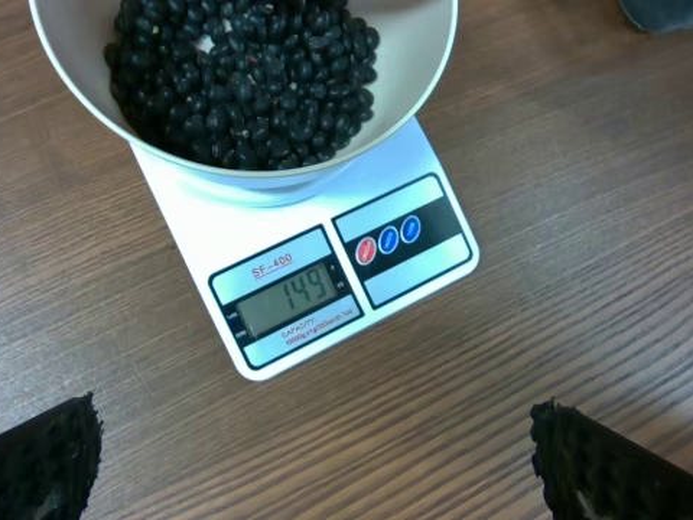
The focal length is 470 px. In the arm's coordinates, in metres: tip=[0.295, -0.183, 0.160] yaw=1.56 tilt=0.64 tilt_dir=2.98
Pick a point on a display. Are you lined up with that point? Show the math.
Display: at (305, 289)
Going straight down, the gripper lands at: (291, 373)
Gap right in the image ≈ 0.007 m
Gap up in the image ≈ 0.045 m
Image right, in the arm's axes = (cos(yaw), sin(yaw)) = (cos(1.56), sin(1.56)) = (0.011, 1.000)
Image up, in the arm's axes = (-sin(yaw), cos(yaw)) = (-1.000, 0.011)
Move = gap right · image right + gap up · image up = 0.007 · (0.011, 1.000) + 0.045 · (-1.000, 0.011) = (-0.045, 0.007) m
Goal = tip + move = (0.295, -0.183) + (-0.045, 0.007) = (0.250, -0.176) m
Distance to move = √((-0.045)² + 0.007²) = 0.046 m
Lined up (within 0.02 m)? 0.046 ≥ 0.02, so no
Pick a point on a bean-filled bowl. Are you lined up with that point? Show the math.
Bean-filled bowl: at (254, 88)
Going straight down, the gripper lands at: (291, 373)
Gap right in the image ≈ -0.024 m
Gap up in the image ≈ 0.142 m
Image right, in the arm's axes = (cos(yaw), sin(yaw)) = (cos(1.56), sin(1.56)) = (0.011, 1.000)
Image up, in the arm's axes = (-sin(yaw), cos(yaw)) = (-1.000, 0.011)
Move = gap right · image right + gap up · image up = -0.024 · (0.011, 1.000) + 0.142 · (-1.000, 0.011) = (-0.142, -0.022) m
Goal = tip + move = (0.295, -0.183) + (-0.142, -0.022) = (0.153, -0.205) m
Distance to move = √((-0.142)² + (-0.022)²) = 0.144 m
Lined up (within 0.02 m)? 0.144 ≥ 0.02, so no
